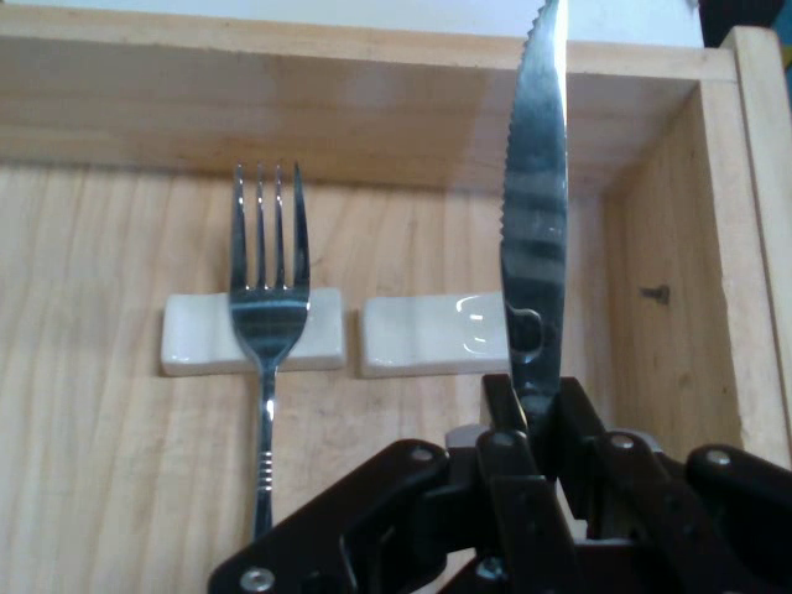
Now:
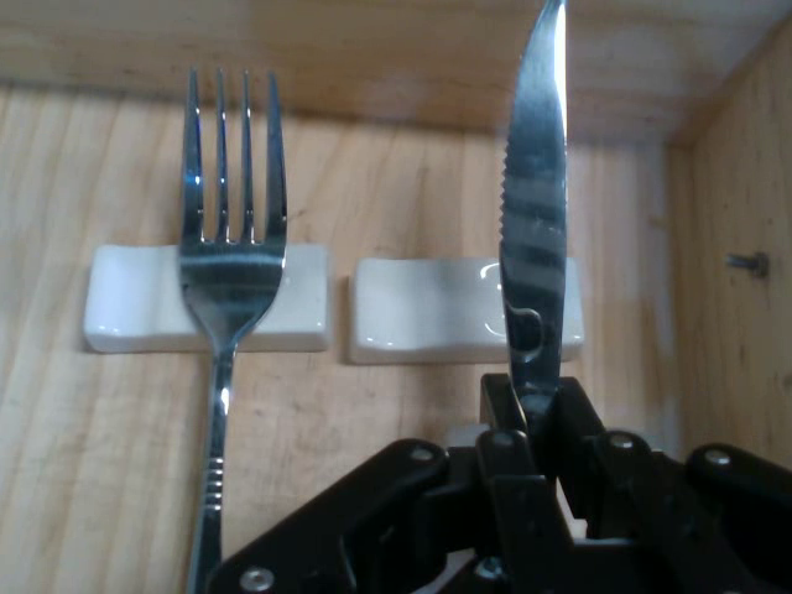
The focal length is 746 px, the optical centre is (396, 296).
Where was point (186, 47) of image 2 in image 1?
[227, 139]
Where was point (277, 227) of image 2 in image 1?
[303, 279]
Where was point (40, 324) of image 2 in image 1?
[123, 356]
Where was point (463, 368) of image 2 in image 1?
[448, 378]
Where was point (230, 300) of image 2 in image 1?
[270, 334]
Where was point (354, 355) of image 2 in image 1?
[364, 372]
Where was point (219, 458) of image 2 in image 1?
[268, 452]
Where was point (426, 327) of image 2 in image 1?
[419, 349]
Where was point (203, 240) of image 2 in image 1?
[247, 288]
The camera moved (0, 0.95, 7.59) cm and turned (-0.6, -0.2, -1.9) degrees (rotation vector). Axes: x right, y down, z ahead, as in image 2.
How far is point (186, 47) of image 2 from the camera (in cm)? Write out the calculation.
In image 1: (227, 139)
Lens distortion: small
With the camera's turn undone = (227, 139) rotated by (0.6, 0.2, 1.9) degrees = (235, 125)
Shift in y = 125 − 47 = 78 px
Pixels from centre = 125 − 296 = -171 px
Depth = (focal length × move down − pixels from centre × move ahead) ÷ shift = (746 × 0.95 − (-171) × 7.59) ÷ 78 = (708.7 − (-1297.89)) ÷ 78 = 2006.59 ÷ 78 = 25.7 cm
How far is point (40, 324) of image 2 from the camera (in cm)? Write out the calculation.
In image 1: (123, 356)
Lens distortion: small
With the camera's turn undone = (123, 356) rotated by (0.6, 0.2, 1.9) degrees = (124, 339)
Shift in x = 124 − 40 = 84 px
Pixels from centre = 124 − 396 = -272 px
Depth = (focal length × move right − pixels from centre × move ahead) ÷ shift = (746 × 0 − (-272) × 7.59) ÷ 84 = (0 − (-2064.48)) ÷ 84 = 2064.48 ÷ 84 = 24.6 cm
